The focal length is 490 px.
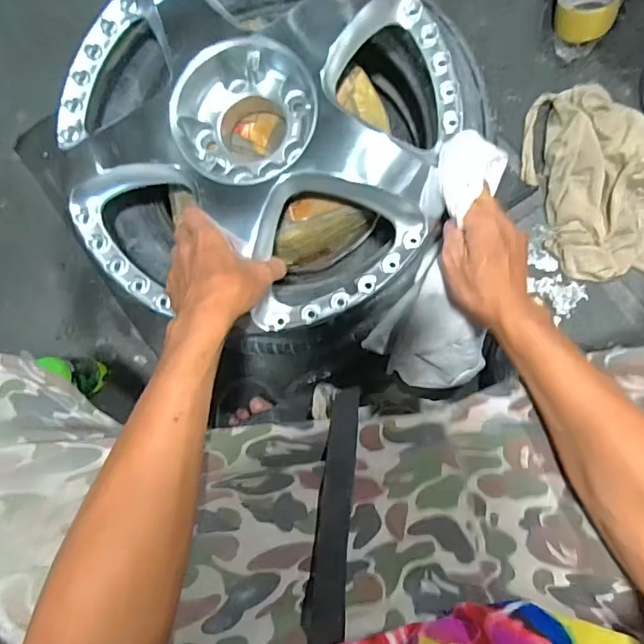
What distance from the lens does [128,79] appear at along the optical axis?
0.619m

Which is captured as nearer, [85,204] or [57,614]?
[57,614]

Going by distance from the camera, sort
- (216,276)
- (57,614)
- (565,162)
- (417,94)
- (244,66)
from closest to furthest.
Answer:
(57,614) → (216,276) → (244,66) → (417,94) → (565,162)

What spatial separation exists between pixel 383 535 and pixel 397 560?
0.064 ft

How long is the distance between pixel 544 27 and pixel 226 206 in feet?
1.960

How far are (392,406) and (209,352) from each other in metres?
0.378

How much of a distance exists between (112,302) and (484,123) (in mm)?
597

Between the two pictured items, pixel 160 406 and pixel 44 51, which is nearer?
pixel 160 406

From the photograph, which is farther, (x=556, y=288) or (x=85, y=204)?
(x=556, y=288)

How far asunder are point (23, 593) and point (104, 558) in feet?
0.260

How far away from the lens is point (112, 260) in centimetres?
54.4

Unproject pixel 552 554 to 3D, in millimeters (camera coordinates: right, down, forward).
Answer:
(169, 171, 361)

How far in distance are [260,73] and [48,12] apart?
53.5cm

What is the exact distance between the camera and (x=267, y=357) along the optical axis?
28.30 inches

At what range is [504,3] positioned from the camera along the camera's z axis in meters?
0.746

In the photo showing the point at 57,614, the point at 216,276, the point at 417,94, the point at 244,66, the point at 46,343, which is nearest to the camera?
the point at 57,614

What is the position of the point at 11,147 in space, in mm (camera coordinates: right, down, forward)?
(-516, -291, 821)

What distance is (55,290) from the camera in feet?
2.630

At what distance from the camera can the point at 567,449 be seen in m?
0.368

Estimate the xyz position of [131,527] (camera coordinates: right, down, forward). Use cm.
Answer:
(-11.5, 12.4, 30.1)

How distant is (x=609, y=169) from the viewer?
2.178 feet

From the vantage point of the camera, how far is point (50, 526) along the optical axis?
325 millimetres

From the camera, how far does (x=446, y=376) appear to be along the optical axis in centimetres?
66.0
